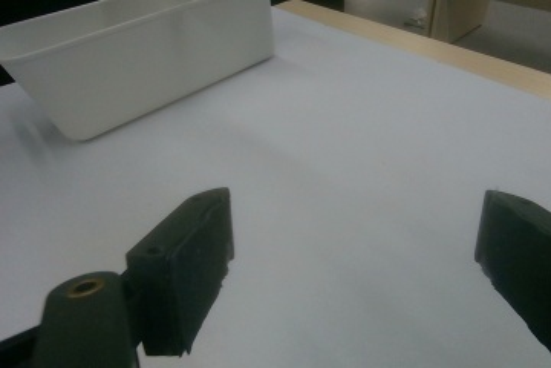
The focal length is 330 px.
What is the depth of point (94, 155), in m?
0.33
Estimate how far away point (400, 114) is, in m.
0.34
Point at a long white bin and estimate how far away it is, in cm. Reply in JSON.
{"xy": [109, 57], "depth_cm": 31.1}
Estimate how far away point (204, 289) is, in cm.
7.7
